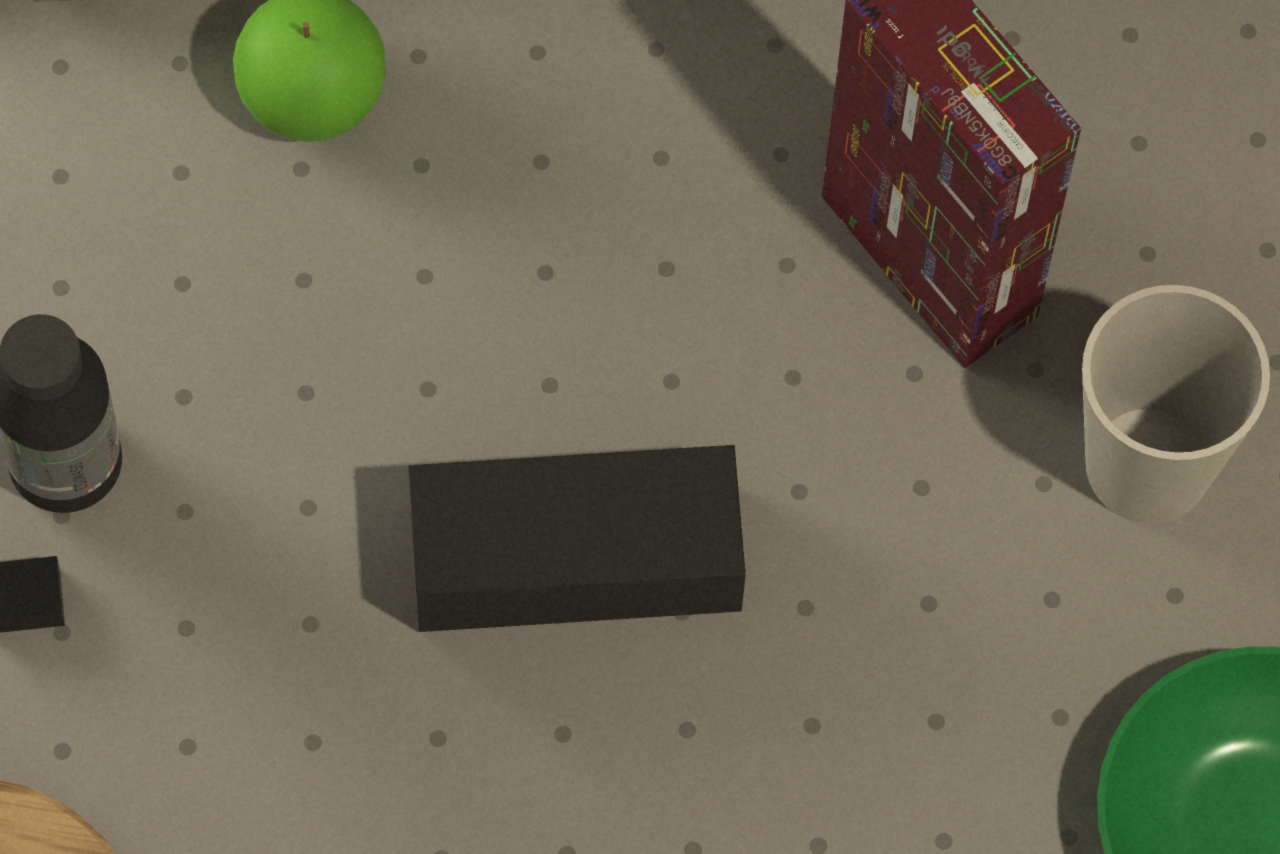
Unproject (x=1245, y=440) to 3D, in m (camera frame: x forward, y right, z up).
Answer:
(2.153, 0.241, -0.005)

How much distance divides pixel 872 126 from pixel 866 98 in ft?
0.058

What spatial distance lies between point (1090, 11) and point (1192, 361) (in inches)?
7.24

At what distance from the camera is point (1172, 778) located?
2096mm

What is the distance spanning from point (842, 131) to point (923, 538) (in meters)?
0.165

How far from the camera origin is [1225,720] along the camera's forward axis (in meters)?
2.100

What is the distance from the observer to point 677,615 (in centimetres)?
212.2

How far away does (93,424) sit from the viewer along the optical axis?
81.34 inches

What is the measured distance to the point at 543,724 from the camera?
82.92 inches

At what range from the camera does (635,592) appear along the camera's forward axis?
6.864 feet

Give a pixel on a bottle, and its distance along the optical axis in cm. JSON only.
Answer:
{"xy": [56, 416], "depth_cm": 205.0}

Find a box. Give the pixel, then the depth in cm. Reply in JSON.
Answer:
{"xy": [577, 538], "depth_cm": 208.5}

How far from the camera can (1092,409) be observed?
2050 millimetres

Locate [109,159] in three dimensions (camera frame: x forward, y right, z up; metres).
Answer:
(2.188, -0.215, 0.108)

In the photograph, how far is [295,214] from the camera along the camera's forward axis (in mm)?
2181

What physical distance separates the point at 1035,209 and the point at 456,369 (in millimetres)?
257
